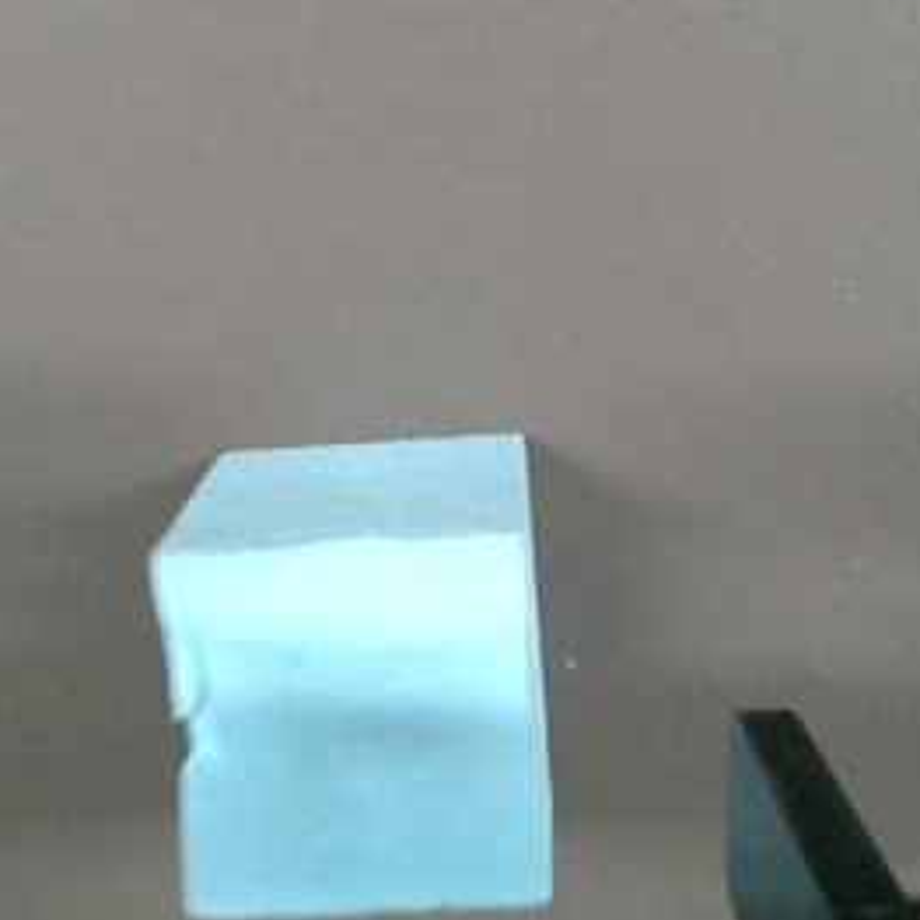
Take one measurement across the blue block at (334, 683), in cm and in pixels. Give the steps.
Real span ≈ 5.4 cm
Endpoints: (168, 695), (544, 668)
Apparent span = √((544 - 168)² + (695 - 668)²) = 377 px
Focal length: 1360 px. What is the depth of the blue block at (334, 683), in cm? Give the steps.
Depth = focal length × real span / apparent span = 1360 × 5.4 / 377 = 19.5 cm
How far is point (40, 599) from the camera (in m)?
0.266
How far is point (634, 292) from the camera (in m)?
0.252
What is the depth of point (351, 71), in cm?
24.8
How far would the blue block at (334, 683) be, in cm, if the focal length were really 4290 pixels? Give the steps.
Depth = focal length × real span / apparent span = 4290 × 5.4 / 377 = 61.4 cm
